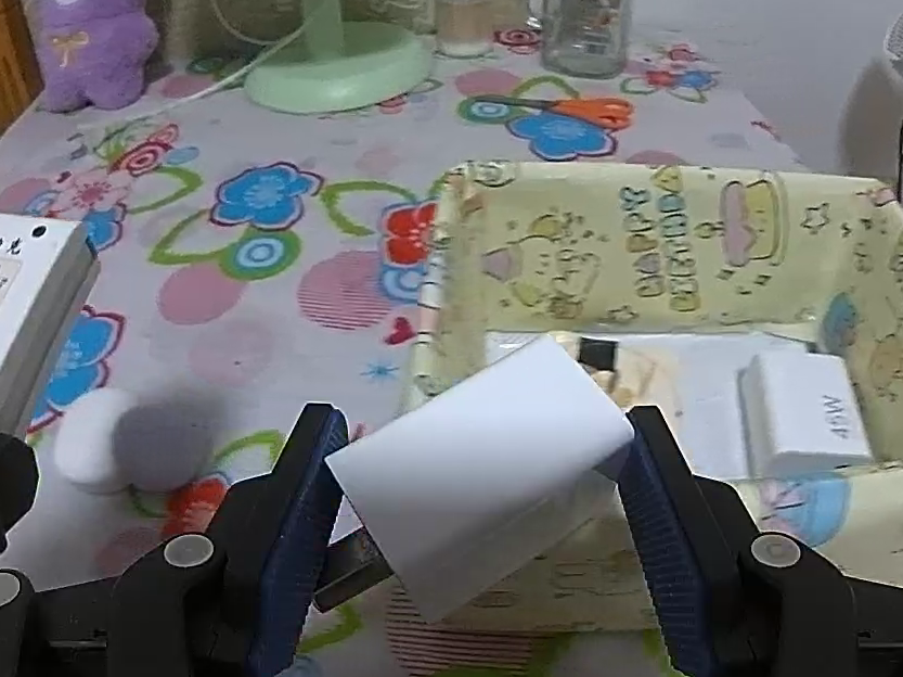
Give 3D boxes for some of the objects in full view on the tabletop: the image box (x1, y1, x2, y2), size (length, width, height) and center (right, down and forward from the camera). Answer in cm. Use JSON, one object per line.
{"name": "white ball", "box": [53, 386, 137, 495], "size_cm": [4.8, 3.9, 1.9], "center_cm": [-16.1, 5.4, 27.4]}

